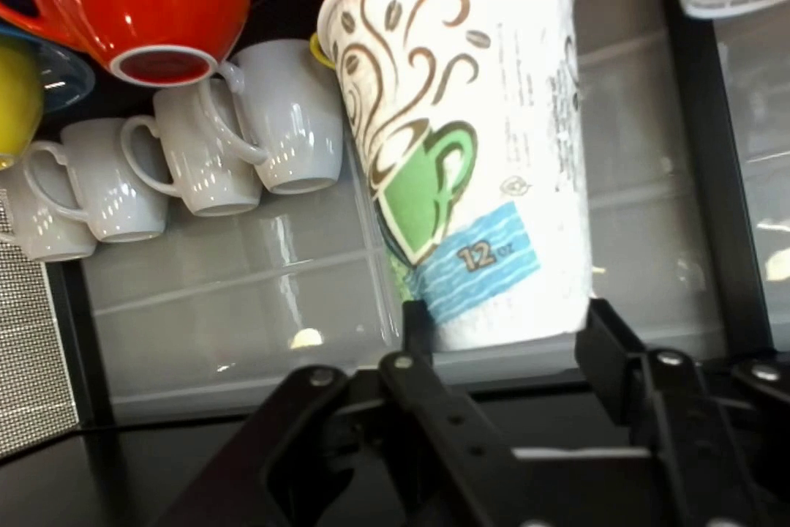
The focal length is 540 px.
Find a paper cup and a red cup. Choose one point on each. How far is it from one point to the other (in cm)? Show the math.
Paper cup: pixel (459, 68), depth ≈ 13.9 cm
Red cup: pixel (159, 41), depth ≈ 21.5 cm
Offset in the image plane ≈ 11.9 cm
Depth offset = 21.5 - 13.9 = 7.6 cm
Distance = √(offset in the image plane² + depth offset²) = √(11.9² + 7.6²) = 14.1 cm
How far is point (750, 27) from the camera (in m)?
0.345
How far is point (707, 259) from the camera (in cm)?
37.1
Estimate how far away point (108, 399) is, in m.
0.623
